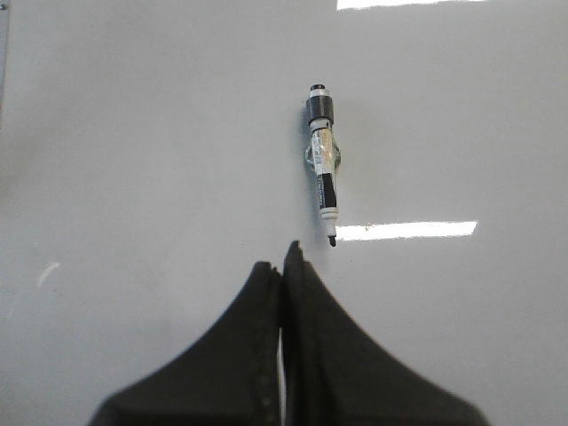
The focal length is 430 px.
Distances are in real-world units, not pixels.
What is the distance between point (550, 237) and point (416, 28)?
213 mm

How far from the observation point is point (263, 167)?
1.253 ft

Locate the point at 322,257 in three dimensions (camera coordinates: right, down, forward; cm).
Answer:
(3.2, 5.4, 36.5)

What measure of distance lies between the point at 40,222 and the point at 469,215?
0.37 m

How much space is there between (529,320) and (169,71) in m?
0.37

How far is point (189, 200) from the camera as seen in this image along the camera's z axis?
1.245 feet

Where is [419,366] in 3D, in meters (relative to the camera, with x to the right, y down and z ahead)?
(0.106, 0.137, 0.345)

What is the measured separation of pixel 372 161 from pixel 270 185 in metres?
0.09

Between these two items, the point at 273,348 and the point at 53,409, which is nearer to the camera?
the point at 273,348

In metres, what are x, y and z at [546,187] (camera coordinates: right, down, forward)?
(0.218, -0.005, 0.366)

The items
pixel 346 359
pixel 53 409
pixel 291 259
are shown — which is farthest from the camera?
pixel 53 409

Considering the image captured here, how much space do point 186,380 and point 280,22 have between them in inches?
15.37

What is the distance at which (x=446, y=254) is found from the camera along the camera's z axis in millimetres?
359

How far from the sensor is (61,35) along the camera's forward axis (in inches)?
16.28

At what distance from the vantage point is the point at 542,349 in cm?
34.3

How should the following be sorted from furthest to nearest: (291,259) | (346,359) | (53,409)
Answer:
(53,409) > (291,259) > (346,359)

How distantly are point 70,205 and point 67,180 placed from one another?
2.3cm

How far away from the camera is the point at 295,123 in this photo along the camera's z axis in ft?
1.27

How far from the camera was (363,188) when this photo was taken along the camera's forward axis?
37.4 cm

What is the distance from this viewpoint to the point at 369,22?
40.2cm

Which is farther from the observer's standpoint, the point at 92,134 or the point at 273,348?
the point at 92,134

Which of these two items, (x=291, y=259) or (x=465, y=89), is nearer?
(x=291, y=259)

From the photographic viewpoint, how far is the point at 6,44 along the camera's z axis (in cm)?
41.4
